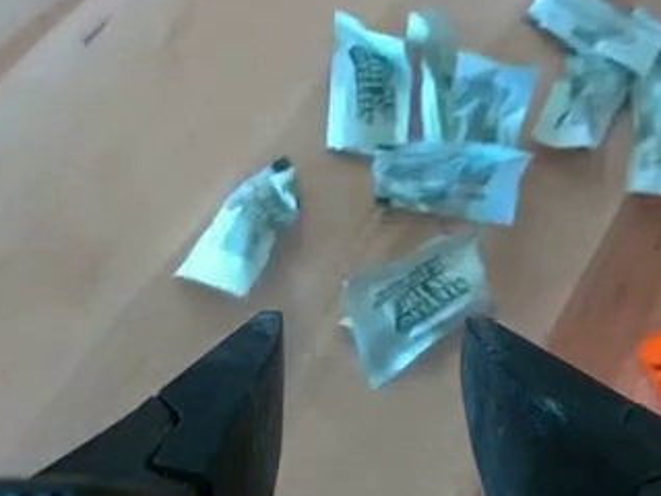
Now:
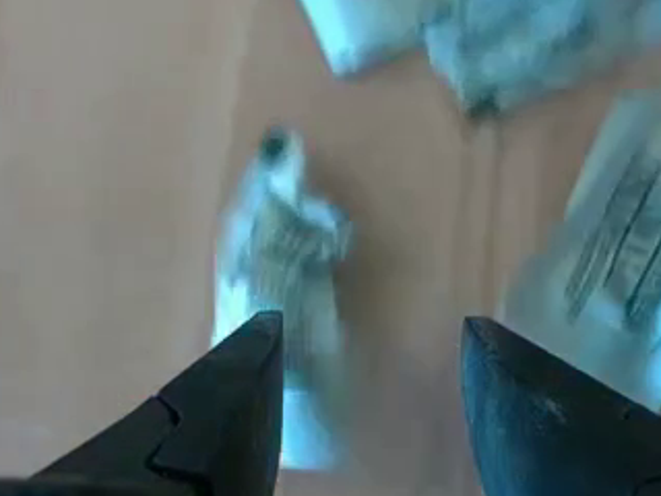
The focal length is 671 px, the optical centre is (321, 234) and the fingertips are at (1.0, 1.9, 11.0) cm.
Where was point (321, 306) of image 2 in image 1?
[266, 240]
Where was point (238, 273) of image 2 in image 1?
[237, 204]
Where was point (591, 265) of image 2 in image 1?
[394, 289]
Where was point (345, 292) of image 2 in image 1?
[278, 244]
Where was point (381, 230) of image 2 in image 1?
[306, 227]
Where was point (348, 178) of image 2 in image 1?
[306, 197]
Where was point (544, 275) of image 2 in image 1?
[371, 282]
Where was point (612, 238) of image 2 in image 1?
[409, 284]
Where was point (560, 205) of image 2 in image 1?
[395, 258]
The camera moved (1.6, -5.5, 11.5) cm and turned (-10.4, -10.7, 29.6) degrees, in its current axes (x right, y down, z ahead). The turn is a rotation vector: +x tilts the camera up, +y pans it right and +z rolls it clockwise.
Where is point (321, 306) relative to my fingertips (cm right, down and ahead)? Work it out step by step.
Match in image 1: (266, 240)
Lens distortion: small
Without the rotation = (266, 240) rotated by (10.4, 10.7, -29.6) degrees = (366, 117)
Shift in y = 117 - 306 = -189 px
Pixels from centre = 117 - 234 = -117 px
Depth = (focal length * move down - pixels from centre * move ahead) / shift = (671 * (-5.5) - (-117) * 11.5) / (-189) = (-3690.5 - (-1345.5)) / (-189) = -2345 / (-189) = 12.4 cm
Right of the camera = (x - centre x) * depth / focal length = (321 - 321) * 12.4 / 671 = 0.0 cm
Down from the camera = (y - centre y) * depth / focal length = (306 - 234) * 12.4 / 671 = 1.3 cm
From the fingertips = (right, down, depth) - fingertips = (0.0, 1.3, 12.4) - (1.0, 1.9, 11.0) = (-1.0, -0.6, 1.4) cm
Between the fingers? no
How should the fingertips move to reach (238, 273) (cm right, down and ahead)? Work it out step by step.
Match in image 1: (237, 204)
Lens distortion: small
Without the rotation = (237, 204) rotated by (10.4, 10.7, -29.6) degrees = (322, 100)
Shift in y = 100 - 273 = -173 px
Pixels from centre = 100 - 234 = -134 px
Depth = (focal length * move down - pixels from centre * move ahead) / shift = (671 * (-5.5) - (-134) * 11.5) / (-173) = (-3690.5 - (-1541)) / (-173) = -2149.5 / (-173) = 12.4 cm
Right of the camera = (x - centre x) * depth / focal length = (238 - 321) * 12.4 / 671 = -1.5 cm
Down from the camera = (y - centre y) * depth / focal length = (273 - 234) * 12.4 / 671 = 0.7 cm
From the fingertips = (right, down, depth) - fingertips = (-1.5, 0.7, 12.4) - (1.0, 1.9, 11.0) = (-2.5, -1.2, 1.4) cm
Between the fingers? no
